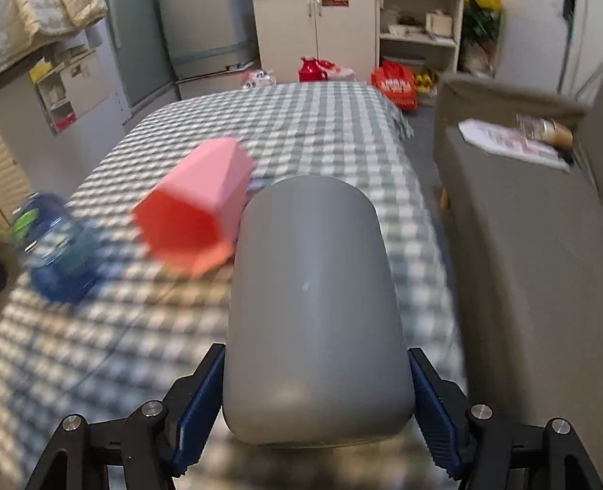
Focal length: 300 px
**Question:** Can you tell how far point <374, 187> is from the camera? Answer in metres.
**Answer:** Close to 0.233 m.

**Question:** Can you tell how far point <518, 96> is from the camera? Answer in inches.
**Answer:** Approximately 25.9 in.

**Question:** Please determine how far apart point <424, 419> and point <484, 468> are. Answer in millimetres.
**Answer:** It comes to 35 mm.

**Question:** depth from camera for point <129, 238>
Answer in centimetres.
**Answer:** Around 22.7 cm.

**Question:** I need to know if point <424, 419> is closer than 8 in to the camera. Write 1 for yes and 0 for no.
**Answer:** 1

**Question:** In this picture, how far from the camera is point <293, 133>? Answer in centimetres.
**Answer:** About 31.3 cm from the camera.

